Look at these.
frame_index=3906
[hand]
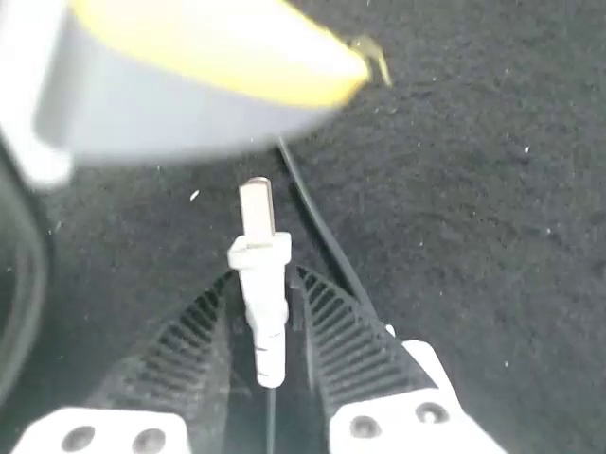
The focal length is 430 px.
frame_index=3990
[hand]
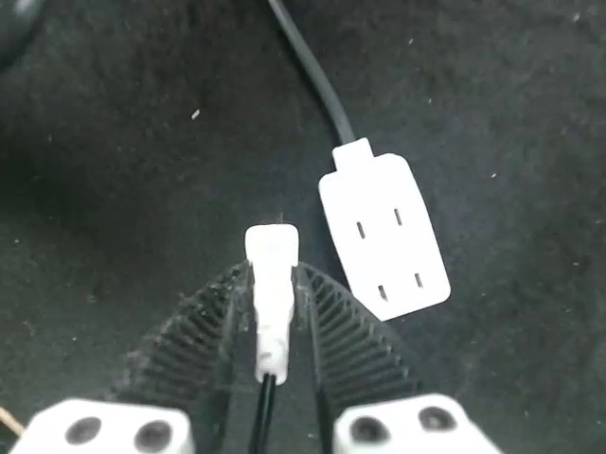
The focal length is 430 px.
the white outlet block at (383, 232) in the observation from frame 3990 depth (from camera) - 132 mm.
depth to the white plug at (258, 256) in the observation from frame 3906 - 110 mm.
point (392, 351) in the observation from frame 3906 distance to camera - 92 mm.
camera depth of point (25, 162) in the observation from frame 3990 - 142 mm.
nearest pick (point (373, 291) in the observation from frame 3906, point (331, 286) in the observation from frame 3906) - Point (331, 286) in the observation from frame 3906.
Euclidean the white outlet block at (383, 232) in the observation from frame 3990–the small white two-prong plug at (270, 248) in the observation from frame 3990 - 35 mm.
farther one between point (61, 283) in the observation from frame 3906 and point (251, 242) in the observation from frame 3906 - Point (61, 283) in the observation from frame 3906.
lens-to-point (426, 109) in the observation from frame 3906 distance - 169 mm.
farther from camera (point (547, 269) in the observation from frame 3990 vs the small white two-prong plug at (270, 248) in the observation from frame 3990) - Point (547, 269) in the observation from frame 3990.
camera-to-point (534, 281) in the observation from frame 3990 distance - 156 mm.
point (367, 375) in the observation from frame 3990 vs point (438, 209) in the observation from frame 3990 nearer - Point (367, 375) in the observation from frame 3990.
